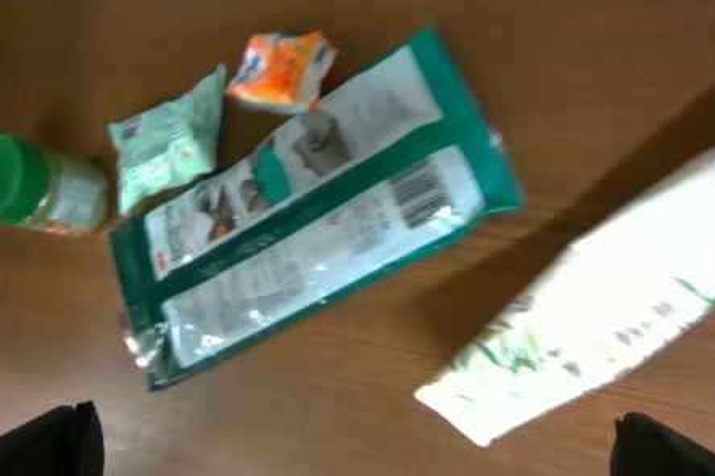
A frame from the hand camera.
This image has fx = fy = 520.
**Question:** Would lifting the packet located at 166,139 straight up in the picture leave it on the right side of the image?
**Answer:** No.

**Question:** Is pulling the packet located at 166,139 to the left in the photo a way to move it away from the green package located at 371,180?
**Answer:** Yes.

